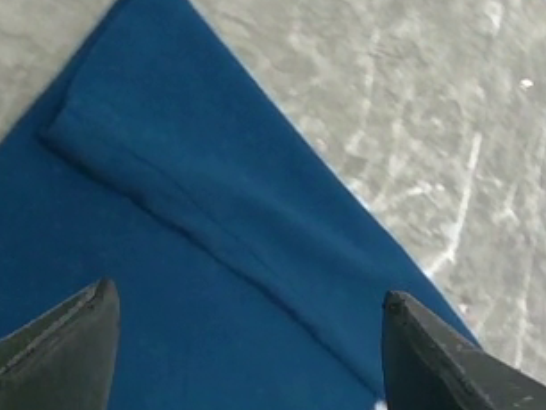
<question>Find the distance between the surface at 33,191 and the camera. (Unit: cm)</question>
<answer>In this image, the depth of the surface at 33,191 is roughly 27.4 cm.</answer>
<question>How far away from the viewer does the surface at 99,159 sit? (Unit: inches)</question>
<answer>The surface at 99,159 is at a depth of 11.4 in.</answer>
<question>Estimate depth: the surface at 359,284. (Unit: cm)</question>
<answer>The surface at 359,284 sits 39.4 cm from the camera.</answer>
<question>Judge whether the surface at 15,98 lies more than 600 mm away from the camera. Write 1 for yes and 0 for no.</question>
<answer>0</answer>
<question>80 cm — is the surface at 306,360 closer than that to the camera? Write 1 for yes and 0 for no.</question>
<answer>1</answer>
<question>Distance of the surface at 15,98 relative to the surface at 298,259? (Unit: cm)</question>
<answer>The vector from the surface at 298,259 to the surface at 15,98 has a length of 16.3 cm.</answer>
